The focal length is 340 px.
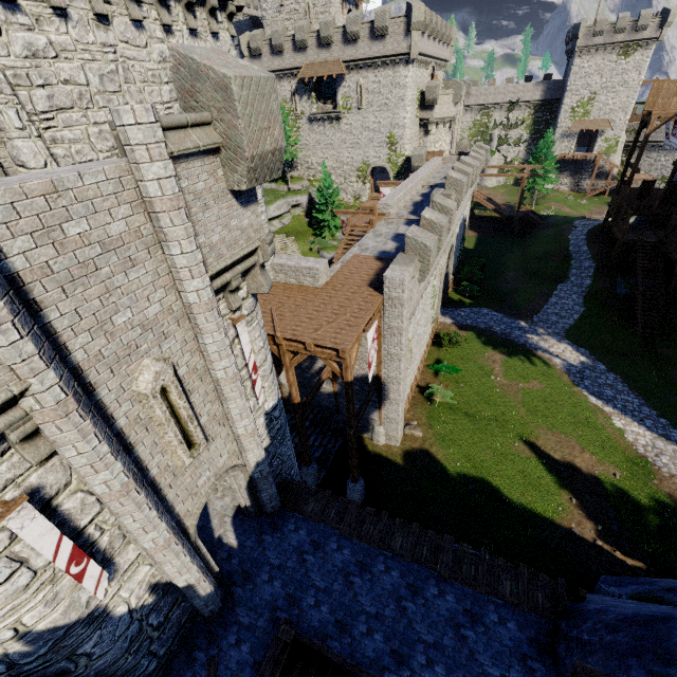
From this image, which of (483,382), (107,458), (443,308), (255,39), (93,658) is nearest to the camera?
(107,458)

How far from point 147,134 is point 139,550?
772cm

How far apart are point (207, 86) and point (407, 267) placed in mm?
10172

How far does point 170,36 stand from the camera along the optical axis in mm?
9703

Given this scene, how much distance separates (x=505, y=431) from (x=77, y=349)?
839 inches

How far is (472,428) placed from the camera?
20531mm

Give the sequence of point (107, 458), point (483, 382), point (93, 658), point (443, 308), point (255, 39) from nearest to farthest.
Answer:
point (107, 458) → point (93, 658) → point (483, 382) → point (443, 308) → point (255, 39)

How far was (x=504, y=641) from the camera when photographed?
8.26 metres

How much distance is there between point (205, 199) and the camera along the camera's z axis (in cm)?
630

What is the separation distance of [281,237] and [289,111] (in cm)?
1697

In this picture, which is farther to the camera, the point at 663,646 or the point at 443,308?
the point at 443,308

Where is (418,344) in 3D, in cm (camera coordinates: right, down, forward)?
(541, 39, 2294)

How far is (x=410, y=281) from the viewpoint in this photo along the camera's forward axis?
47.7 feet

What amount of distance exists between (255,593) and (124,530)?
4.85 meters

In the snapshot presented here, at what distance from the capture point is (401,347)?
51.5ft

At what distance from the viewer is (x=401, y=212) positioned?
24.8m

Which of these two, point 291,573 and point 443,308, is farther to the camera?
point 443,308

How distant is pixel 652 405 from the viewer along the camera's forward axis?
69.6 ft

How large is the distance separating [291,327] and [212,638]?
9354 mm

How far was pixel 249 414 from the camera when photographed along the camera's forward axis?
8.65 metres

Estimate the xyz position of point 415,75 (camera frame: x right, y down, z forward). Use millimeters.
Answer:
(8192, -28078, 36156)

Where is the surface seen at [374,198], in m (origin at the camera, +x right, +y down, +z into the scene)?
(4.66, -17.91, 43.25)

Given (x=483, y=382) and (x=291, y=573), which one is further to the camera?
(x=483, y=382)
